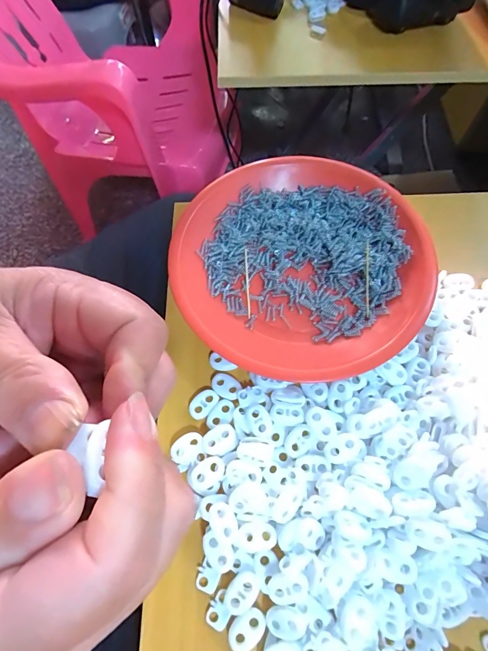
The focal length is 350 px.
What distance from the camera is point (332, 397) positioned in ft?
0.767

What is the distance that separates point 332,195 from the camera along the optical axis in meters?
0.298

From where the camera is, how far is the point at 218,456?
0.732ft

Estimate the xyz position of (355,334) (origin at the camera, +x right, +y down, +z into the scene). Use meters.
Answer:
(0.082, 0.006, 0.258)

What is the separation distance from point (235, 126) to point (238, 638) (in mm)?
783

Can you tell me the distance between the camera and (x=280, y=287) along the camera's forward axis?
0.277 meters

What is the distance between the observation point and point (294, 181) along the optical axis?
30.6 centimetres

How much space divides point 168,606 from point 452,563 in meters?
0.159

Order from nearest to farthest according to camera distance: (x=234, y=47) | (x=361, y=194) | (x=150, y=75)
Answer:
(x=361, y=194), (x=234, y=47), (x=150, y=75)

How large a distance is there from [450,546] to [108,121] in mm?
642

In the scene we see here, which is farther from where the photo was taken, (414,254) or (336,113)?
(336,113)

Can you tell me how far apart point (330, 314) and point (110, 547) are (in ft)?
0.712

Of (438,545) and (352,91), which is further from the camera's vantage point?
(352,91)

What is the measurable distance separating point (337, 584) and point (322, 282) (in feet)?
0.638

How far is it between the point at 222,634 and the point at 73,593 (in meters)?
0.162

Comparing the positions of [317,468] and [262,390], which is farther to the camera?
[262,390]

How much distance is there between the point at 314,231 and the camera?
28.9 cm

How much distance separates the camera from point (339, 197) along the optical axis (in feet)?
0.974

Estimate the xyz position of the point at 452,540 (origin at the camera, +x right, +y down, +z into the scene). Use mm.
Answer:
(110, 114, 187)

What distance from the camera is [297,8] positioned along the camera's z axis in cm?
45.4

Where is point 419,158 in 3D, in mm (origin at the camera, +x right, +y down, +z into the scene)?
(539, -511, 1086)

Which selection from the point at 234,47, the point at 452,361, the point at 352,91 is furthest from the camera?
the point at 352,91

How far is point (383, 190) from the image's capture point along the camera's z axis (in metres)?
0.283
